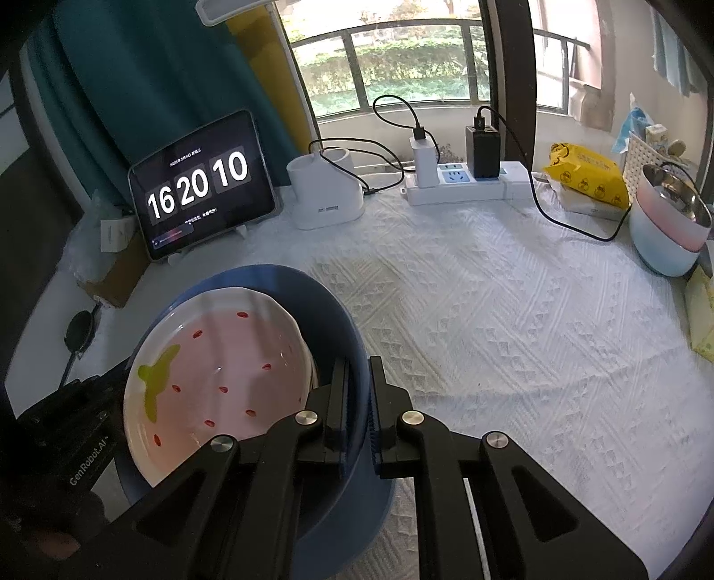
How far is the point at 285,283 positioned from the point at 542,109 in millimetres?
2246

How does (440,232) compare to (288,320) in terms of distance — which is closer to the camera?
(288,320)

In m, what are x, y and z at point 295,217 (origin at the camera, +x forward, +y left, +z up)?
(0.372, 0.081, 0.104)

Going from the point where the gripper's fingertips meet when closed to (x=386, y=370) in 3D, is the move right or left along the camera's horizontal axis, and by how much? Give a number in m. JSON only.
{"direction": "right", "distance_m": 0.025}

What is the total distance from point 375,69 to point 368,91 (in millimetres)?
172

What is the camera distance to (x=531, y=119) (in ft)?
1.112

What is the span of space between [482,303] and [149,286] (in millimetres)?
473

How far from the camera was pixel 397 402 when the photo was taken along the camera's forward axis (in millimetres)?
88

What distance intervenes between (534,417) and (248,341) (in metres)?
0.209

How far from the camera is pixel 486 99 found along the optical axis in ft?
4.470

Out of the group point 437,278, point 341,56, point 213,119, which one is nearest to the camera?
point 437,278

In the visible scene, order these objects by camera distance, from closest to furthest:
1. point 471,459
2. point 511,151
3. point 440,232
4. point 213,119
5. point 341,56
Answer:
point 471,459, point 440,232, point 213,119, point 511,151, point 341,56

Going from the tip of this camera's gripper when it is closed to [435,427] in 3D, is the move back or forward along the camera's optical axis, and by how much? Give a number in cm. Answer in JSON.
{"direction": "back", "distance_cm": 5.7}

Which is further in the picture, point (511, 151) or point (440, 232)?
point (511, 151)

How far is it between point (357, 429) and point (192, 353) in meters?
0.127

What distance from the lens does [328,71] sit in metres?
1.370

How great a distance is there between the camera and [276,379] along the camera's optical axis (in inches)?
6.29

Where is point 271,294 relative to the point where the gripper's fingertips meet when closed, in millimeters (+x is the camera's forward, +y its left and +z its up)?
(28, 49, 35)

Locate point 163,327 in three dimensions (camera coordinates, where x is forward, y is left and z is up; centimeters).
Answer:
(14.4, 12.1, -2.3)

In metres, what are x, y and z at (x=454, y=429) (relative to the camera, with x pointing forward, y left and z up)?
(0.168, -0.073, -0.098)

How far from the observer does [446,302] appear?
241mm

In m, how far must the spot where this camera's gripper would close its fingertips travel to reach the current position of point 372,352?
0.098

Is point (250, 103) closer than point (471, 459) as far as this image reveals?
No

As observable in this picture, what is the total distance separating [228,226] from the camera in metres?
0.380

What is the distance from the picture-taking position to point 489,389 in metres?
0.181

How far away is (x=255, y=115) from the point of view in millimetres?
328

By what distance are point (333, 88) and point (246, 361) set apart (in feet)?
6.300
